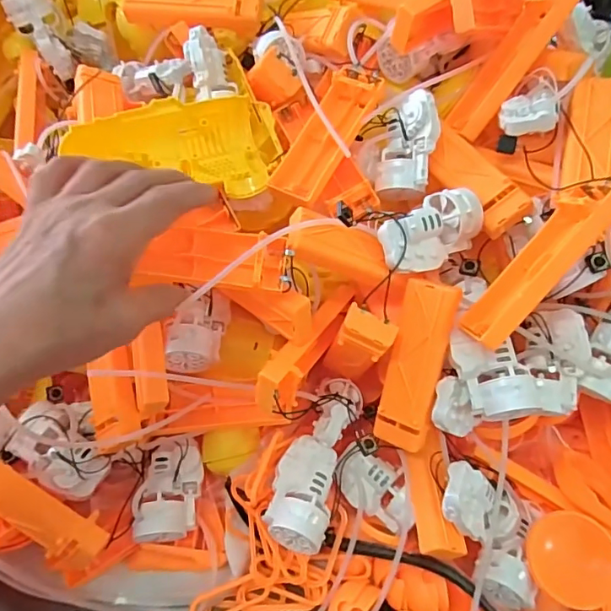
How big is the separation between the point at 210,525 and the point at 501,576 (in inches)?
7.74

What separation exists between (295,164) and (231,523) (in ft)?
0.82

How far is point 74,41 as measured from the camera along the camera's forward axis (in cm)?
46.3

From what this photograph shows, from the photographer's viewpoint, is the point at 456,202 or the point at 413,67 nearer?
the point at 456,202

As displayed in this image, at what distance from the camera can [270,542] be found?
0.33 m

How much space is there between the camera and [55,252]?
0.708ft

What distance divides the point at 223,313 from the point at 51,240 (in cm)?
15.3

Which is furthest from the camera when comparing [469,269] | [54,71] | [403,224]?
[54,71]

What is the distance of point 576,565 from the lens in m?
0.32

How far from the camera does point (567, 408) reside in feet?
1.02

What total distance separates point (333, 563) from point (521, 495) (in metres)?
0.14

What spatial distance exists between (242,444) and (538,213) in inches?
10.18

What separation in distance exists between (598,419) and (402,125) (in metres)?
0.27

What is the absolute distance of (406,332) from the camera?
0.32 meters

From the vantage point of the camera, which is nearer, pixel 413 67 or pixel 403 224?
pixel 403 224

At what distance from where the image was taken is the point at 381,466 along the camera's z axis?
0.35 m

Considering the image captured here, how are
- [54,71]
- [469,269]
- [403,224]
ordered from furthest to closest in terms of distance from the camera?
[54,71]
[469,269]
[403,224]

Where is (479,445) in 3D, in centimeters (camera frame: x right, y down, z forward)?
(12.2, 9.8, 35.1)

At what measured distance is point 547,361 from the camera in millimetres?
327

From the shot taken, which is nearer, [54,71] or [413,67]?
[413,67]

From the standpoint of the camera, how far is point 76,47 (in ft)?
1.53

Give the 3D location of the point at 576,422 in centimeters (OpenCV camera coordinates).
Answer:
(21.8, 9.4, 40.1)

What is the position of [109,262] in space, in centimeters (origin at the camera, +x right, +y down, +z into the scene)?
(-8.8, -1.9, 22.4)
